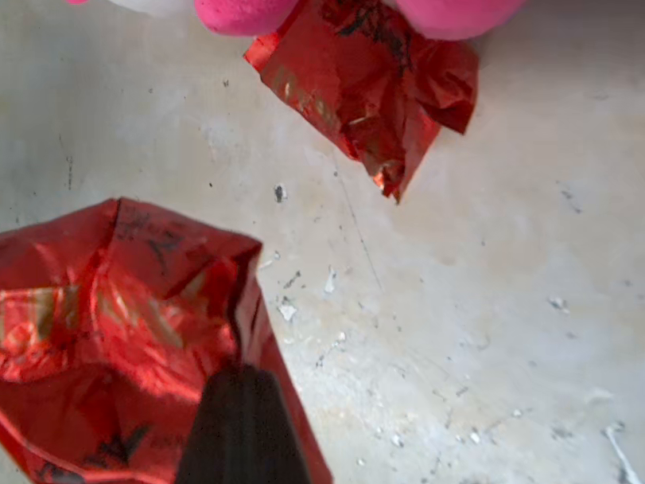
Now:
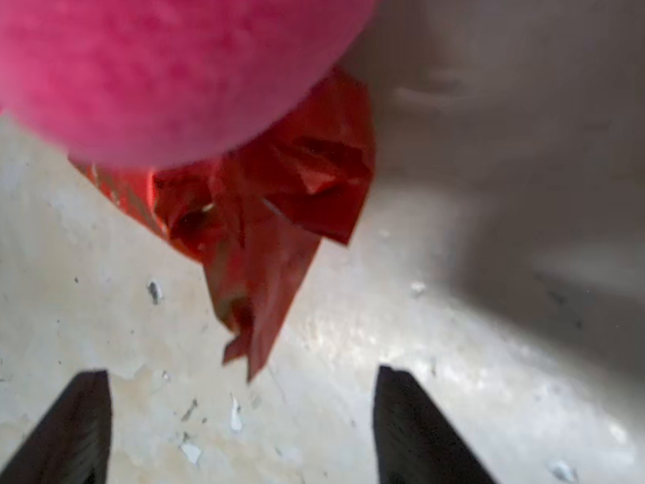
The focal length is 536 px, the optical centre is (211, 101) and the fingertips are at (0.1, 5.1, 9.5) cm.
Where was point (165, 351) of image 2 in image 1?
[279, 237]
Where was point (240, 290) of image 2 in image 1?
[390, 162]
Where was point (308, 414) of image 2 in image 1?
[388, 277]
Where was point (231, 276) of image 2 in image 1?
[383, 155]
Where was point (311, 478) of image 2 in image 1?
[383, 322]
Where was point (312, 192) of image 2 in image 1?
[443, 107]
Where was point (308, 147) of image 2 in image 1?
[448, 78]
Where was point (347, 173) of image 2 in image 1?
[468, 98]
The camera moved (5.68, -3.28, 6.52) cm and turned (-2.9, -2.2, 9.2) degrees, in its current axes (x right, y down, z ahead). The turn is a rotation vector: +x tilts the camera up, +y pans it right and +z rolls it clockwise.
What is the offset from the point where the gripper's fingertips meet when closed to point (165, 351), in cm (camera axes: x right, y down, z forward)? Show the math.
In image 1: (279, 237)
Lens distortion: small
Corrected for the turn = (279, 237) rotated by (2.9, 2.2, -9.2) degrees = (318, 195)
Parallax in y = 195 − 351 = -156 px
Pixels from centre = 195 − 101 = 94 px
Depth = (focal length × move down − pixels from centre × move ahead) / parallax = (536 × (-3.28) − 94 × 6.52) / (-156) = (-1758.08 − 612.88) / (-156) = -2370.96 / (-156) = 15.2 cm
Right of the camera ≈ -1.3 cm
Down from the camera ≈ 6.6 cm
From the fingertips = (right, down, depth) − fingertips = (-1.3, 6.6, 15.2) − (0.1, 5.1, 9.5) = (-1.4, 1.5, 5.7) cm
Is that point where the fingertips would close? no
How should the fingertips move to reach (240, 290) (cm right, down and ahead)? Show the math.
In image 1: (390, 162)
Lens distortion: small
Corrected for the turn = (390, 162) rotated by (2.9, 2.2, -9.2) degrees = (418, 104)
Parallax in y = 104 − 290 = -186 px
Pixels from centre = 104 − 101 = 3 px
Depth = (focal length × move down − pixels from centre × move ahead) / parallax = (536 × (-3.28) − 3 × 6.52) / (-186) = (-1758.08 − 19.56) / (-186) = -1777.64 / (-186) = 9.6 cm
Right of the camera ≈ 0.5 cm
Down from the camera ≈ 3.2 cm
From the fingertips = (right, down, depth) − fingertips = (0.5, 3.2, 9.6) − (0.1, 5.1, 9.5) = (0.4, -1.9, 0.1) cm
Is that point where the fingertips would close? maybe
